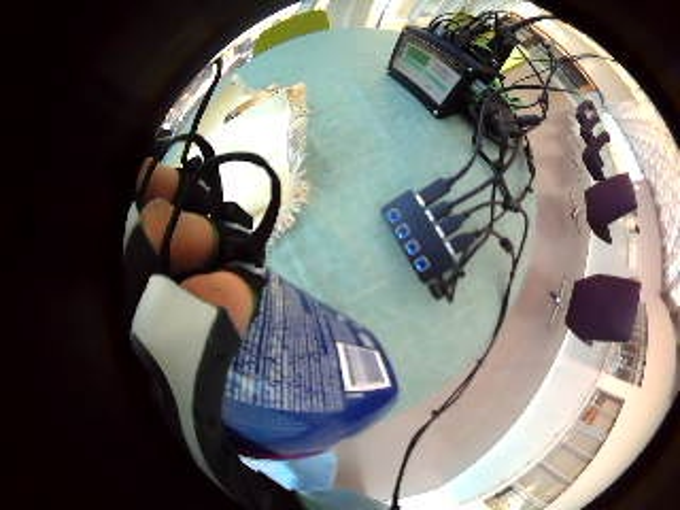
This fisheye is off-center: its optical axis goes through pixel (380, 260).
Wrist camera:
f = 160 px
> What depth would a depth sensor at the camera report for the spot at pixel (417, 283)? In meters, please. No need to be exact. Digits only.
0.18
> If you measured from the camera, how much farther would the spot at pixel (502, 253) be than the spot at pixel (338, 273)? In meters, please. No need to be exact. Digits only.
0.03
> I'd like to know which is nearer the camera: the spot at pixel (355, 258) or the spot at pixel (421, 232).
spot at pixel (421, 232)
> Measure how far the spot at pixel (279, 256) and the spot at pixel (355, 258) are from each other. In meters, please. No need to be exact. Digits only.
0.09
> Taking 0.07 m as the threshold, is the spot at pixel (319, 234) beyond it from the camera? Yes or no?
Yes
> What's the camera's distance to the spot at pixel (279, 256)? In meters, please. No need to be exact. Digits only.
0.16
